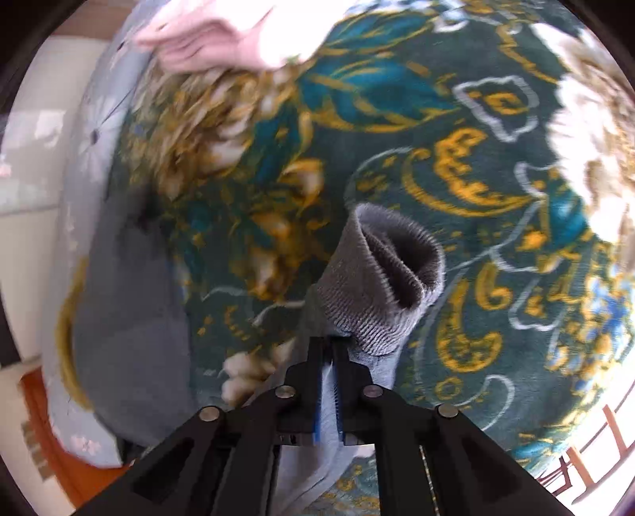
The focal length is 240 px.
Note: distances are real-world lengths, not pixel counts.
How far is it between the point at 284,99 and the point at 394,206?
0.12m

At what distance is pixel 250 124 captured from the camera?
0.16 meters

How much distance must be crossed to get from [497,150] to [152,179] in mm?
331

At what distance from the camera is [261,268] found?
0.610 feet

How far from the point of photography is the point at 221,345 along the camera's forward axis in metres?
0.23

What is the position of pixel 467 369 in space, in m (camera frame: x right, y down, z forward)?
(0.104, 0.067, 0.136)

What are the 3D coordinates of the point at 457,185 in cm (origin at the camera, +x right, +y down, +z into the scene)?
(8.2, -5.2, 12.0)

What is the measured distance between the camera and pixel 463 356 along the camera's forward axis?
13.7cm

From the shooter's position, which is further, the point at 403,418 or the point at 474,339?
the point at 474,339

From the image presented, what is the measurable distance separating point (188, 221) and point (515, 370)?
0.31m

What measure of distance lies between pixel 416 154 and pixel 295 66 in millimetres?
116

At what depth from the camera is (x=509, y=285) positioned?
4.62 inches

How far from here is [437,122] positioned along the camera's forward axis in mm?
114

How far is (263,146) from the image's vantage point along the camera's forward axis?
164mm

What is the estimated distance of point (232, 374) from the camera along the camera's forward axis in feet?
0.74

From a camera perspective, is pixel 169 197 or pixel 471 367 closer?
pixel 471 367

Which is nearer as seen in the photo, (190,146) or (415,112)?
(415,112)

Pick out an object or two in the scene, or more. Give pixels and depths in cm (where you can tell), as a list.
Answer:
- grey leg cloth (329, 401)
- blanket (457, 158): 11.6 cm
- folded pink garment (238, 31)
